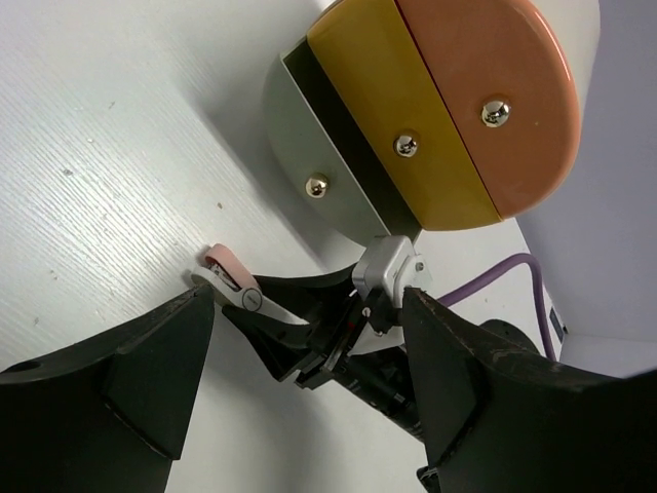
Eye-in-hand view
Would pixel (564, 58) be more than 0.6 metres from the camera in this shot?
no

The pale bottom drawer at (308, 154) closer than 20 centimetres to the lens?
no

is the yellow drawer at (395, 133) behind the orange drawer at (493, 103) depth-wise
yes

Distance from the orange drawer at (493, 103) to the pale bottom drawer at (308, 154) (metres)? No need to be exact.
about 0.15 metres

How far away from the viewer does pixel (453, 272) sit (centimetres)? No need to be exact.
about 64 centimetres

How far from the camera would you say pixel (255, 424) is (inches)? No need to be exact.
about 15 inches

